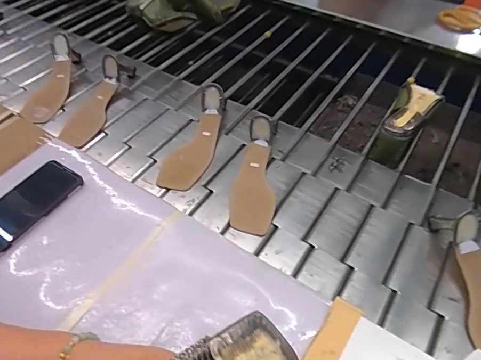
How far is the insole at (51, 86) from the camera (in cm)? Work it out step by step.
Edge pixels: (66, 36), (28, 120)
True size ≈ 19.7 cm
Size in pixels = √((66 - 28)² + (120 - 36)²) = 92 px
Focal length ≈ 350 px
Depth = focal length × true size / size in pixels = 350 × 19.7 / 92 = 74.9 cm
